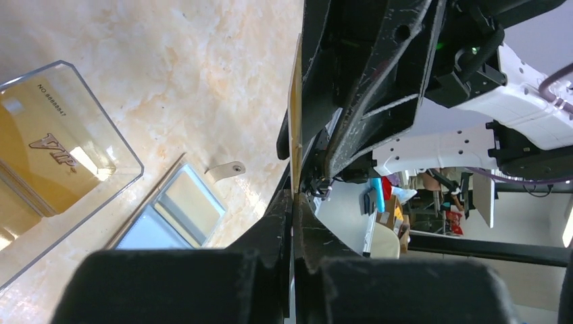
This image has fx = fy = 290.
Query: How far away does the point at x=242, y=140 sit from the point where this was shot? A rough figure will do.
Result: 44 centimeters
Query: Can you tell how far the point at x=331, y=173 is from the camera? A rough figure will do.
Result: 16 centimeters
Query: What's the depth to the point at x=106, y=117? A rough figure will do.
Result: 27 centimeters
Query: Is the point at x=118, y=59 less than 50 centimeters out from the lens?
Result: Yes
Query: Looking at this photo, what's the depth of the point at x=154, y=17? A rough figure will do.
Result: 32 centimeters
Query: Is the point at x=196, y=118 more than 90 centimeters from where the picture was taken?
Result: No
